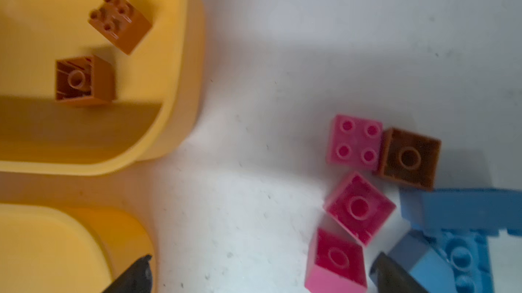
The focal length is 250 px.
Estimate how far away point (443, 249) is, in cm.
15.7
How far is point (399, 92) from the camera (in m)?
0.188
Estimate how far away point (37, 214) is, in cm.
13.1
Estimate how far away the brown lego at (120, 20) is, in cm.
18.9
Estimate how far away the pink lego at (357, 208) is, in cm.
15.7
